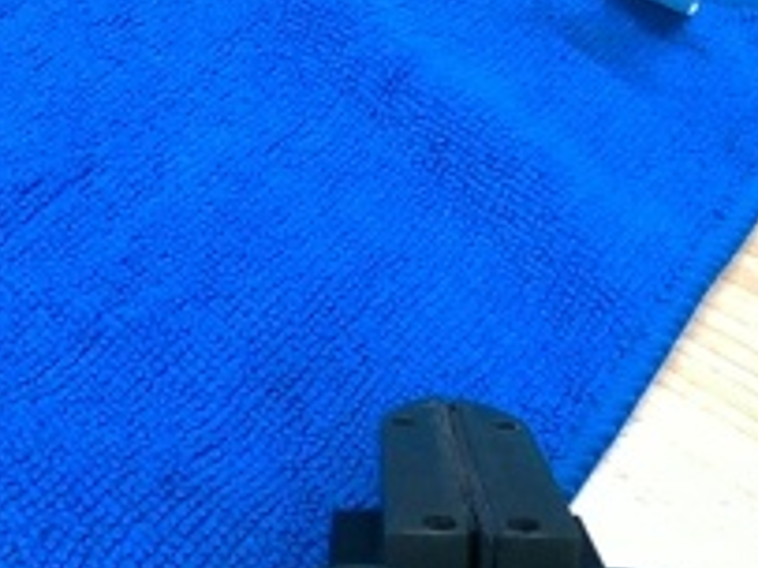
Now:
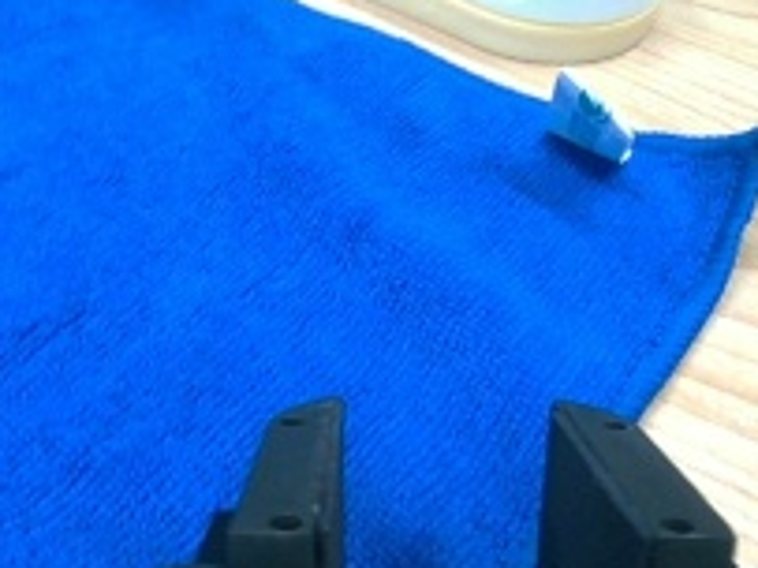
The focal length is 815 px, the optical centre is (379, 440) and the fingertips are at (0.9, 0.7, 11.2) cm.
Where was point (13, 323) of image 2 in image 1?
[13, 177]
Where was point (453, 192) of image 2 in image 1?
[499, 45]
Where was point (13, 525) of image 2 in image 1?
[19, 394]
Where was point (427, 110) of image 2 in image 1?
out of view
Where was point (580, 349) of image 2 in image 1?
[640, 219]
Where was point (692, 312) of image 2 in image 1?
out of view
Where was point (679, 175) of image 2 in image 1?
[751, 31]
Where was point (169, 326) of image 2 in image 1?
[187, 185]
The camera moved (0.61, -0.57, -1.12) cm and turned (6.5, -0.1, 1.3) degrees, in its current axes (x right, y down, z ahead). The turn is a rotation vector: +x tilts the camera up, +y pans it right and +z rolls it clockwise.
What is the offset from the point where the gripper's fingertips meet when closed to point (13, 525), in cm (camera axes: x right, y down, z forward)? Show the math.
In image 1: (19, 394)
Lens distortion: small
Without the rotation = (19, 394) rotated by (-6.5, 0.1, -1.3) degrees = (21, 495)
Disparity in y = 495 - 525 = -30 px
Pixels from centre = 495 - 440 = 55 px
Depth = (focal length * move down - pixels from centre * move ahead) / disparity = (815 * (-0.57) - 55 * (-1.12)) / (-30) = (-464.55 - (-61.6)) / (-30) = -402.95 / (-30) = 13.4 cm
Right of the camera = (x - centre x) * depth / focal length = (13 - 379) * 13.4 / 815 = -6.0 cm
Down from the camera = (y - centre y) * depth / focal length = (525 - 440) * 13.4 / 815 = 1.4 cm
From the fingertips = (right, down, depth) - fingertips = (-6.0, 1.4, 13.4) - (0.9, 0.7, 11.2) = (-6.9, 0.7, 2.2) cm
Would closing now pinch that exact spot? no
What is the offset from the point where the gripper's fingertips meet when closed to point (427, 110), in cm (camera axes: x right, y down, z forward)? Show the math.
In image 1: out of view, so can't triangulate
Depth by eye ≈ 19.6 cm
Right of the camera = (x - centre x) * depth / focal length = (427 - 379) * 19.6 / 815 = 1.2 cm
Down from the camera = (y - centre y) * depth / focal length = (110 - 440) * 19.6 / 815 = -7.9 cm
From the fingertips = (right, down, depth) - fingertips = (1.2, -7.9, 19.6) - (0.9, 0.7, 11.2) = (0.3, -8.6, 8.4) cm
Would closing now pinch that exact spot? no
